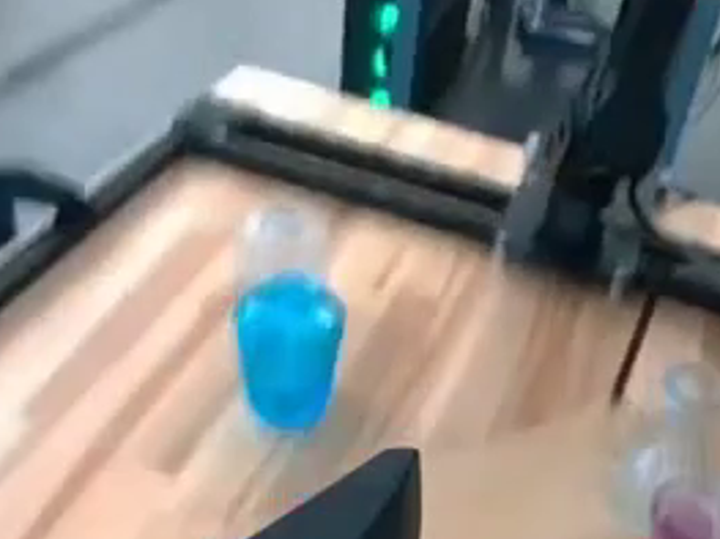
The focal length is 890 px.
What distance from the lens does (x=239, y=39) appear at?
10.185 ft

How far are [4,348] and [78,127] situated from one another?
2035mm

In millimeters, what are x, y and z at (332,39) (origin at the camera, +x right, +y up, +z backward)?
(-78, 788, -3193)

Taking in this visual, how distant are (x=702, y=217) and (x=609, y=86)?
0.895ft

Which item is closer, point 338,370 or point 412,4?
point 338,370

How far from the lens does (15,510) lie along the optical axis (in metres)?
0.55

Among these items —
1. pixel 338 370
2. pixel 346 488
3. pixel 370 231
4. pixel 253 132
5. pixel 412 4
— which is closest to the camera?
pixel 346 488

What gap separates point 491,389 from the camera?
0.66 meters

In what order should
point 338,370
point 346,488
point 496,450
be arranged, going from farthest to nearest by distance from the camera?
1. point 338,370
2. point 496,450
3. point 346,488

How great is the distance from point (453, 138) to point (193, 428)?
1.491 feet

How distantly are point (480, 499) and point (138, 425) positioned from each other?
236 millimetres

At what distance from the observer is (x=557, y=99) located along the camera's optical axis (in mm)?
2715

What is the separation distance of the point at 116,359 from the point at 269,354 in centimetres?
14.0

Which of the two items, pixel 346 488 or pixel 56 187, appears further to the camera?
pixel 56 187

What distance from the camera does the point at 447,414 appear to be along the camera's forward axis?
0.63 meters

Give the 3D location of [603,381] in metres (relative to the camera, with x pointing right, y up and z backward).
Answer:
(0.189, -0.087, -0.668)

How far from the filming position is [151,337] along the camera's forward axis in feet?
2.23

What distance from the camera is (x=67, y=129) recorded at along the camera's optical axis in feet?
8.44

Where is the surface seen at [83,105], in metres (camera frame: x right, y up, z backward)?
(-0.746, 0.449, -2.682)

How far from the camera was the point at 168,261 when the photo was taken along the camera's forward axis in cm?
75.0

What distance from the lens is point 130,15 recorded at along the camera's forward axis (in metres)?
3.17

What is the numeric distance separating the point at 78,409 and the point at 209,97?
1.345ft

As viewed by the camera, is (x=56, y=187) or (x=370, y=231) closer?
(x=56, y=187)
